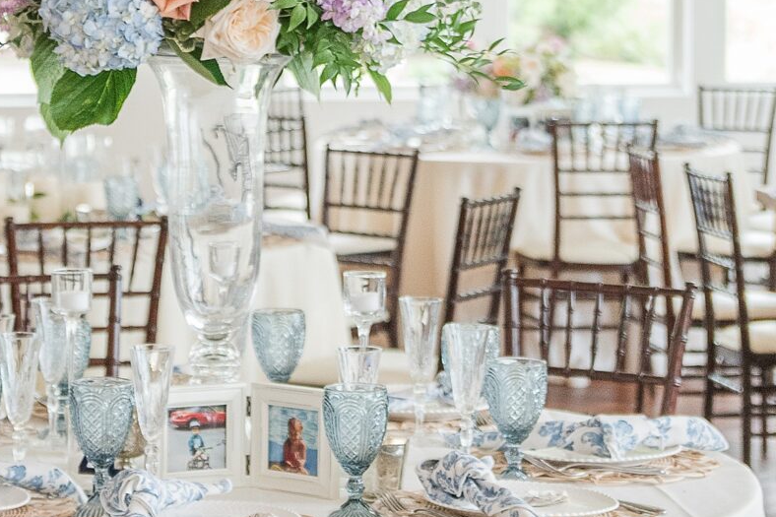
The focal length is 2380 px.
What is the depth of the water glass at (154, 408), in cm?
357.8
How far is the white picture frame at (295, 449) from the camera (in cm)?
352.7
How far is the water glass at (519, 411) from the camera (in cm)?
364.5
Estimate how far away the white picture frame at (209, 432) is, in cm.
354.9
